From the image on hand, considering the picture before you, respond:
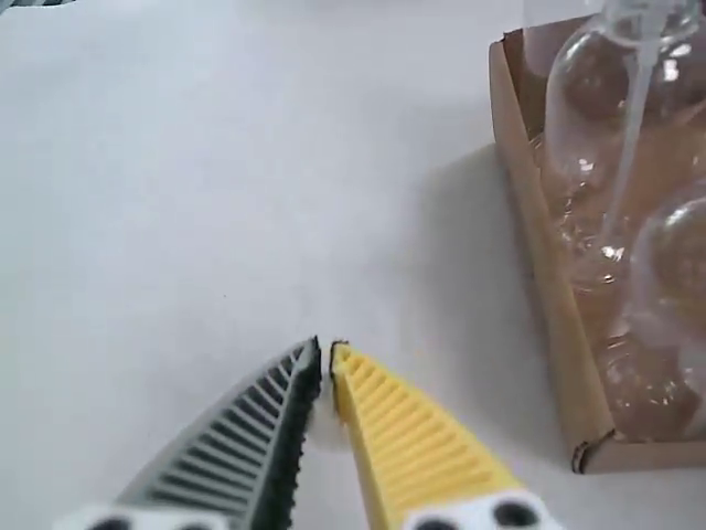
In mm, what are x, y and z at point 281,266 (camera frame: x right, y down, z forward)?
(-33, 0, 227)

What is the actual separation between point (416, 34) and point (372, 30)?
0.031m

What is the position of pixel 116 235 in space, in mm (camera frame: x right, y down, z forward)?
(-129, -17, 270)

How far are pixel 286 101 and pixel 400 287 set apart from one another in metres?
0.146

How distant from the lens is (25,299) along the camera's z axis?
0.869 ft

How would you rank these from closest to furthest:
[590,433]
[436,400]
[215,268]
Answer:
[590,433], [436,400], [215,268]

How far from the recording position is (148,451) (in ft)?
0.655

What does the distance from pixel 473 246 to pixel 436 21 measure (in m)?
0.158

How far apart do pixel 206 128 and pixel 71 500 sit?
0.202 meters

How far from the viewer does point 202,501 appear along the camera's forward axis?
8.1 cm

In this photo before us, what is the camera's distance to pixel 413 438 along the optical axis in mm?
100

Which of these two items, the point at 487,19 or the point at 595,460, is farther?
the point at 487,19

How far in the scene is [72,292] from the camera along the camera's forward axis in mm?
257

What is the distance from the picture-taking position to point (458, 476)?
88 millimetres

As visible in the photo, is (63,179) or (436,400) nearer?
(436,400)

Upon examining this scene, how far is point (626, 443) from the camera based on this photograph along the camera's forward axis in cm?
13.0

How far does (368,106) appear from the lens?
265mm

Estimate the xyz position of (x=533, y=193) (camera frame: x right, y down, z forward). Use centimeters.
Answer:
(5.9, -2.4, 16.6)

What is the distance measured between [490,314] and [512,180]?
0.054 meters

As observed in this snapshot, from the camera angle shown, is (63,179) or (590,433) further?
(63,179)

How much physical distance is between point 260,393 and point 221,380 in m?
0.102

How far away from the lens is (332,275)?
21.7 centimetres

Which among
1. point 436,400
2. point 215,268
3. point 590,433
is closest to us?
point 590,433
